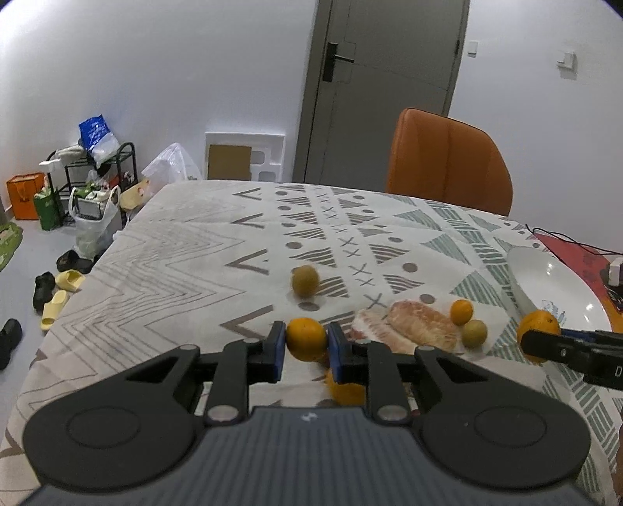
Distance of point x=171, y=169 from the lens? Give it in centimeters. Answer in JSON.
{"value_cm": 133.1}
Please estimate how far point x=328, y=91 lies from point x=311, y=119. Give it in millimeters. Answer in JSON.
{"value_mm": 192}
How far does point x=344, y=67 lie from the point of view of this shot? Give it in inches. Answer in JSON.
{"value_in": 51.5}
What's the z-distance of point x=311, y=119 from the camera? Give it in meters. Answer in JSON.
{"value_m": 1.478}
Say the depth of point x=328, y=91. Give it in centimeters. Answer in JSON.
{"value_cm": 138.6}
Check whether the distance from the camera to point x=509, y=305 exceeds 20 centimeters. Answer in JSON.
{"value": true}
